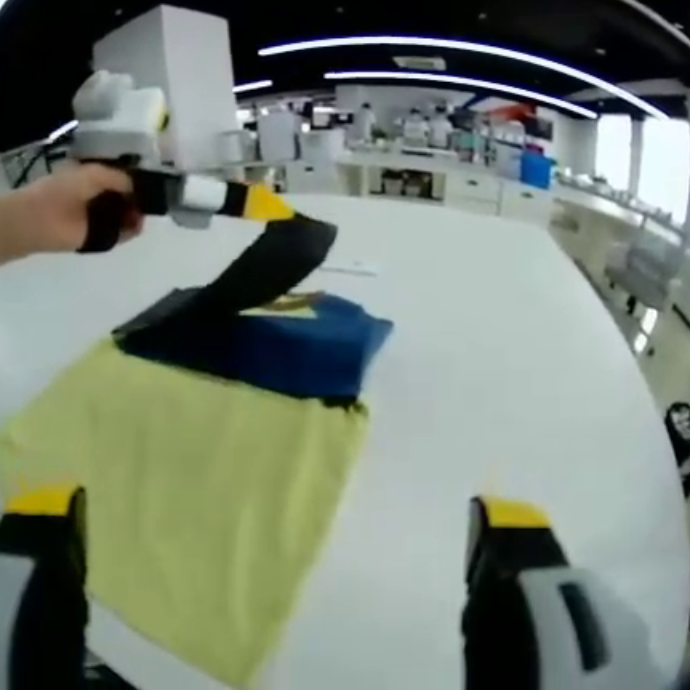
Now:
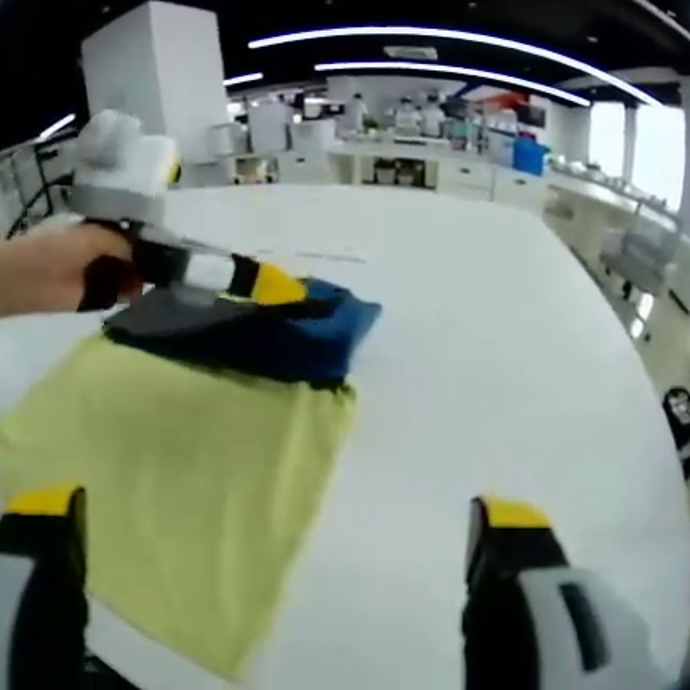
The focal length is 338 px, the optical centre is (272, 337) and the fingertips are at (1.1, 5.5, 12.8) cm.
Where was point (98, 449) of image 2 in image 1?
[105, 455]
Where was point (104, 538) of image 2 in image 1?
[110, 544]
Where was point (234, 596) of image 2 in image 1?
[244, 608]
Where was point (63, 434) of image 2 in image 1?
[70, 440]
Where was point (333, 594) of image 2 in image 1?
[343, 607]
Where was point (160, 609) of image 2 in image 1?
[167, 616]
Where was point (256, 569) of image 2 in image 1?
[267, 581]
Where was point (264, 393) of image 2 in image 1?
[276, 407]
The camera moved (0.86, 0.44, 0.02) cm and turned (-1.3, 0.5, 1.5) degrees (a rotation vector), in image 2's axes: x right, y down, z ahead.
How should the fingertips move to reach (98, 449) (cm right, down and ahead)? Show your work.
Match in image 1: (105, 455)
Lens distortion: too large to triangulate
Estimated depth ≈ 26.0 cm
Right of the camera ≈ -15.5 cm
Down from the camera ≈ 10.0 cm
From the fingertips = (right, down, depth) − fingertips = (-15.5, 10.0, 26.0) − (1.1, 5.5, 12.8) = (-16.6, 4.5, 13.2) cm
Between the fingers? no
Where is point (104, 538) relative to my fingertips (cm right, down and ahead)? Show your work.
Match in image 1: (110, 544)
Lens distortion: too large to triangulate
Estimated depth ≈ 19.4 cm
Right of the camera ≈ -12.4 cm
Down from the camera ≈ 14.9 cm
From the fingertips = (right, down, depth) − fingertips = (-12.4, 14.9, 19.4) − (1.1, 5.5, 12.8) = (-13.5, 9.4, 6.6) cm
Between the fingers? no
